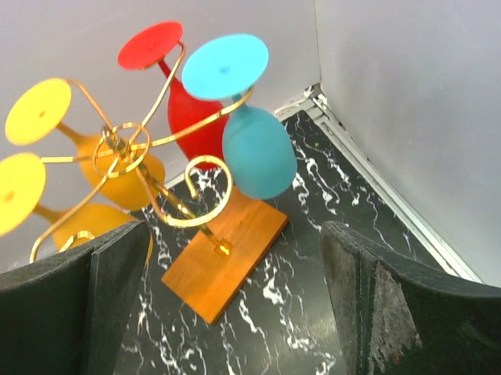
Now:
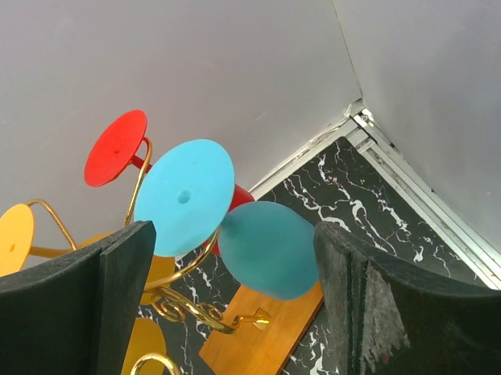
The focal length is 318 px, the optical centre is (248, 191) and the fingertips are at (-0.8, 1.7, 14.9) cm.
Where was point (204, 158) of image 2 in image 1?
[242, 48]
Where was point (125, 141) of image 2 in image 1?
[159, 42]
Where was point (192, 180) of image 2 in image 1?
[231, 60]
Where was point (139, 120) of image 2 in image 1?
[175, 29]
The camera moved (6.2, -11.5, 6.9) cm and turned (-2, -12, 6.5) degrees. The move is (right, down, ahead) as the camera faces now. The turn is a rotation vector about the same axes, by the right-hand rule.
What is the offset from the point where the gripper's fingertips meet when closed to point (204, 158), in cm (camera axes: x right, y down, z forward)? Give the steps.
Match in image 1: (242, 48)
Lens distortion: small
Without the rotation = (242, 48) rotated by (2, 12, -6.5) degrees = (292, 30)
Shift in y = 30 − 158 = -128 px
Pixels from centre = 30 − 191 = -161 px
Depth = (focal length × move down − pixels from centre × move ahead) / shift = (318 × (-11.5) − (-161) × 6.9) / (-128) = (-3657 − (-1110.9)) / (-128) = -2546.1 / (-128) = 19.9 cm
Right of the camera = (x − centre x) × depth / focal length = (204 − 248) × 19.9 / 318 = -2.8 cm
Down from the camera = (y − centre y) × depth / focal length = (158 − 191) × 19.9 / 318 = -2.1 cm
From the fingertips = (right, down, depth) − fingertips = (-2.8, -2.1, 19.9) − (-0.8, 1.7, 14.9) = (-2.0, -3.8, 5.0) cm
Would closing now pinch that exact spot? no
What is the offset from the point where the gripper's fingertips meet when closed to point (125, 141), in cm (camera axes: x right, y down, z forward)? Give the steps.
Match in image 1: (159, 42)
Lens distortion: small
Without the rotation = (159, 42) rotated by (2, 12, -6.5) degrees = (211, 42)
Shift in y = 42 − 141 = -99 px
Pixels from centre = 42 − 191 = -149 px
Depth = (focal length × move down − pixels from centre × move ahead) / shift = (318 × (-11.5) − (-149) × 6.9) / (-99) = (-3657 − (-1028.1)) / (-99) = -2628.9 / (-99) = 26.6 cm
Right of the camera = (x − centre x) × depth / focal length = (125 − 248) × 26.6 / 318 = -10.3 cm
Down from the camera = (y − centre y) × depth / focal length = (141 − 191) × 26.6 / 318 = -4.2 cm
From the fingertips = (right, down, depth) − fingertips = (-10.3, -4.2, 26.6) − (-0.8, 1.7, 14.9) = (-9.5, -5.9, 11.7) cm
Would closing now pinch that exact spot? no
